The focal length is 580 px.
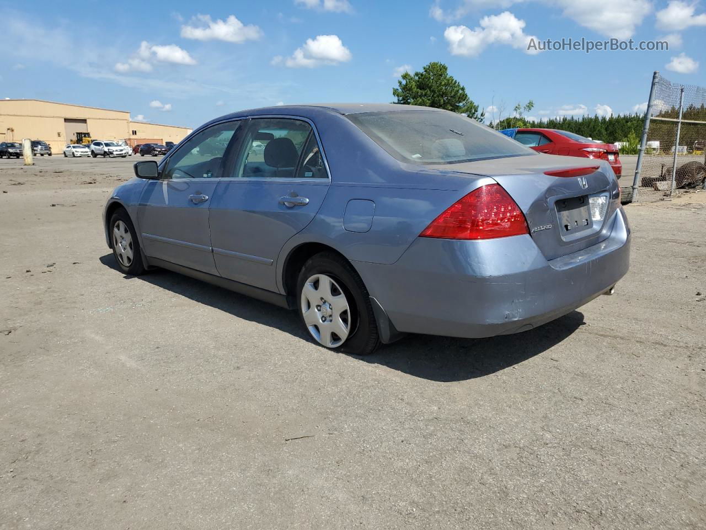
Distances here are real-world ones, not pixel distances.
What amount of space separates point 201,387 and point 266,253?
1.09 metres

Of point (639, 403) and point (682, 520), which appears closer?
point (682, 520)

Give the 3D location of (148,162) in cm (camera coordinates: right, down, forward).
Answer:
(-182, -91, 515)

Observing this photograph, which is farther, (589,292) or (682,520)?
(589,292)

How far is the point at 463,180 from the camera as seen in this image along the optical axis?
2.98 meters

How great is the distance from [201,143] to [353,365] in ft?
8.27

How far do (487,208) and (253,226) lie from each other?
181 centimetres

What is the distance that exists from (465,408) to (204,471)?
4.35ft

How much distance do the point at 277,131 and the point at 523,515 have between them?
3035 millimetres

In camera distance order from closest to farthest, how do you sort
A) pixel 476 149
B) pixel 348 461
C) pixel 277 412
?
pixel 348 461 → pixel 277 412 → pixel 476 149

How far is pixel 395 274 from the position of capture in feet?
10.4

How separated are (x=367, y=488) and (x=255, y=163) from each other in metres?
2.68

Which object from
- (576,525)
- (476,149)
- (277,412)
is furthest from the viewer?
(476,149)

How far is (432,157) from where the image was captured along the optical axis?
3.54 metres

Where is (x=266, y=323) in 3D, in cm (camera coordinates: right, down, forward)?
(-67, 45, 444)

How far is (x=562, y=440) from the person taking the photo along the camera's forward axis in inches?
105

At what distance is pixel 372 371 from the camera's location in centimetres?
347

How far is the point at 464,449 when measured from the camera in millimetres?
2611

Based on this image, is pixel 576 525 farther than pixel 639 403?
No

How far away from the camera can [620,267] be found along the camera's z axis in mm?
3637

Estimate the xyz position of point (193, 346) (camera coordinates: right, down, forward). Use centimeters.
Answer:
(-109, 56, 395)

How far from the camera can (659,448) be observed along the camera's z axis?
8.41 feet

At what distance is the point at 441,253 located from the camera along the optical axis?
9.78 feet
